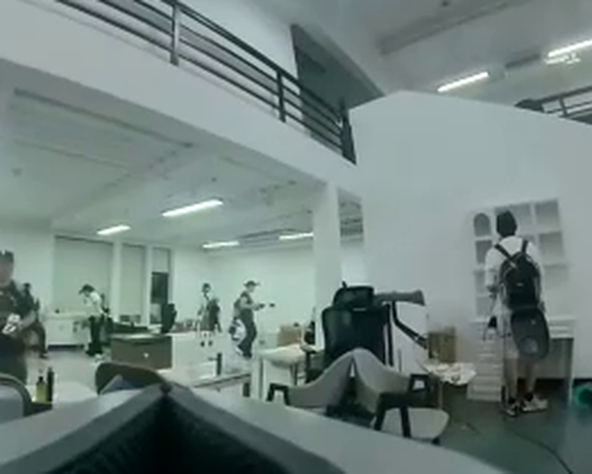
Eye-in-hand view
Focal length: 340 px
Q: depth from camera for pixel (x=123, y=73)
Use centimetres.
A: 207 centimeters, roughly.
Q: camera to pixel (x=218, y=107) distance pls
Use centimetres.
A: I'd say 287 centimeters.
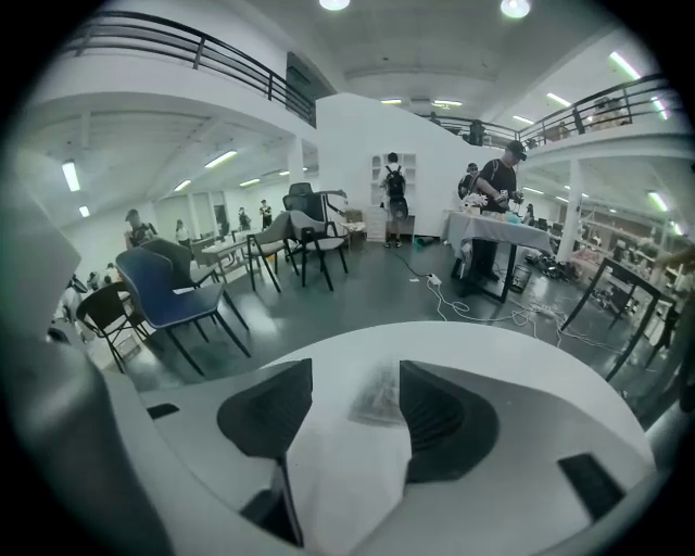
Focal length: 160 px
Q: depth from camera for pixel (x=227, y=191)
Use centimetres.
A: 426 centimeters, roughly.
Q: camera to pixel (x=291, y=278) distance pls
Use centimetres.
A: I'd say 206 centimeters.
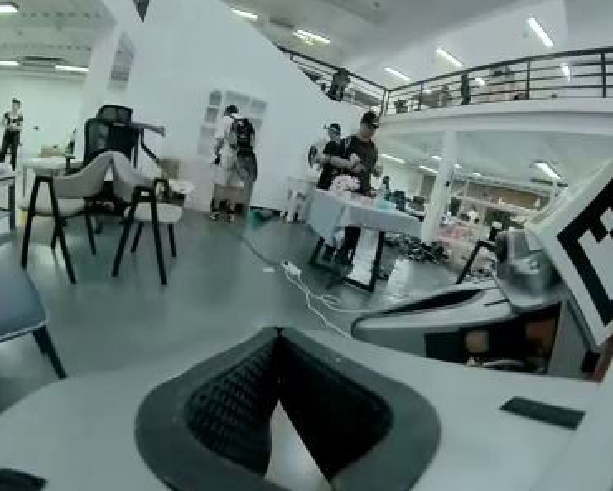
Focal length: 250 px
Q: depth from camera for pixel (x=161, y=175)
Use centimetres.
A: 286 centimeters, roughly.
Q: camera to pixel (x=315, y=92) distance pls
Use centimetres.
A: I'd say 431 centimeters.
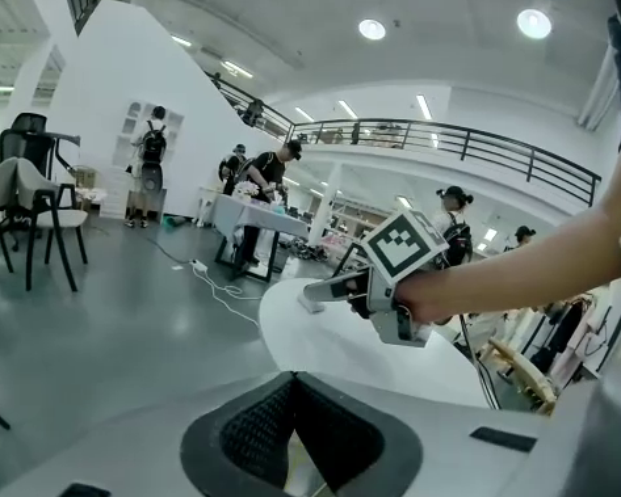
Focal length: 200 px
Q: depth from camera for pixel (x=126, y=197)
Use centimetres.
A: 248 centimeters, roughly.
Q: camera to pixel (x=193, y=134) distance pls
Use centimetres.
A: I'd say 332 centimeters.
